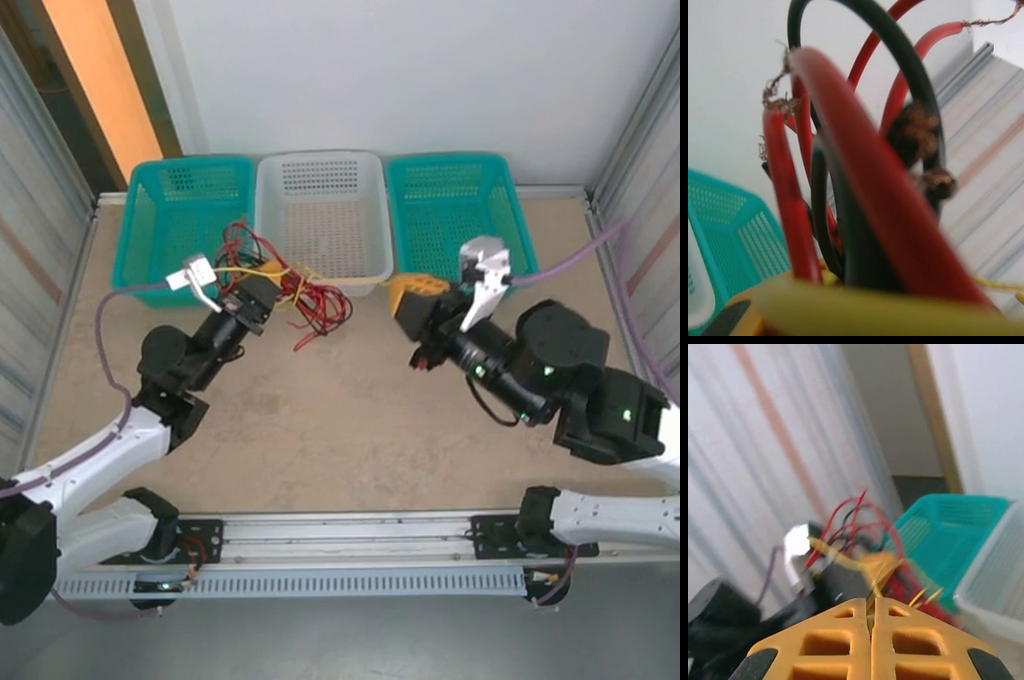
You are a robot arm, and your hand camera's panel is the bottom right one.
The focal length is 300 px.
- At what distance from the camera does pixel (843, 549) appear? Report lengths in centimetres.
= 33.5
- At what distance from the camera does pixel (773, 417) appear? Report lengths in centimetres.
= 77.0
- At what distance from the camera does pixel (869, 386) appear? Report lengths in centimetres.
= 269.9
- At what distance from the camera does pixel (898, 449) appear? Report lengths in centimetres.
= 291.7
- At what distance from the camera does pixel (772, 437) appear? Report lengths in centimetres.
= 77.5
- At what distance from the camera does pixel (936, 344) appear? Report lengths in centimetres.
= 70.9
